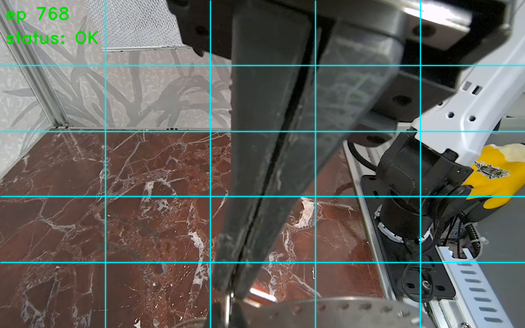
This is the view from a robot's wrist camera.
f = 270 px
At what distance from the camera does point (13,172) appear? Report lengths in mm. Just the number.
528
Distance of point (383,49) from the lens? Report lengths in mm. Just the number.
75
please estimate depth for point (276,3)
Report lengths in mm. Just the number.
76
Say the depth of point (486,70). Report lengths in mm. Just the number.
302
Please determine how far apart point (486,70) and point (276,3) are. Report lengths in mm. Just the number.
315
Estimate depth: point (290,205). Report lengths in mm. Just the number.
80
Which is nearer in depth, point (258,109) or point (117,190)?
point (258,109)
